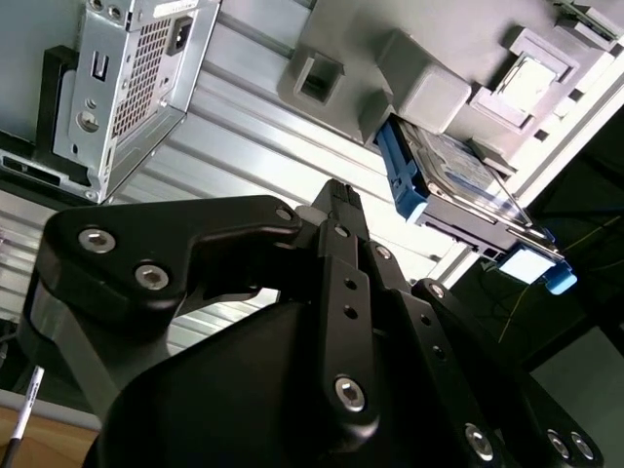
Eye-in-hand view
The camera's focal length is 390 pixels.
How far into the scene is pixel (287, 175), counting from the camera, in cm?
37.6 cm
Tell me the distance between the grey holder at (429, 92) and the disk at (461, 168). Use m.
0.098 m
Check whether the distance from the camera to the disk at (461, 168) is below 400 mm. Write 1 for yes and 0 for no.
1
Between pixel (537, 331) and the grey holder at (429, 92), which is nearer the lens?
the grey holder at (429, 92)
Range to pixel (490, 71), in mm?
309 mm
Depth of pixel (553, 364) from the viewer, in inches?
67.4 in
